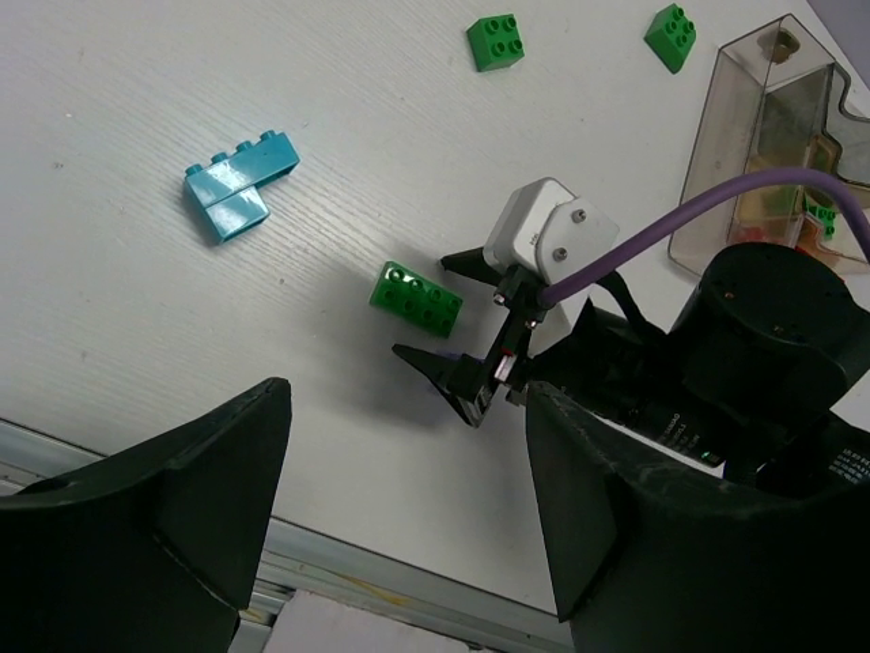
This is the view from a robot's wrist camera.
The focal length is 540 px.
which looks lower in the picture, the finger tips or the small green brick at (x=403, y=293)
The finger tips.
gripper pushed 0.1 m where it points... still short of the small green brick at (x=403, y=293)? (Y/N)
Y.
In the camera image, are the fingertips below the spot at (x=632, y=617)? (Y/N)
N.
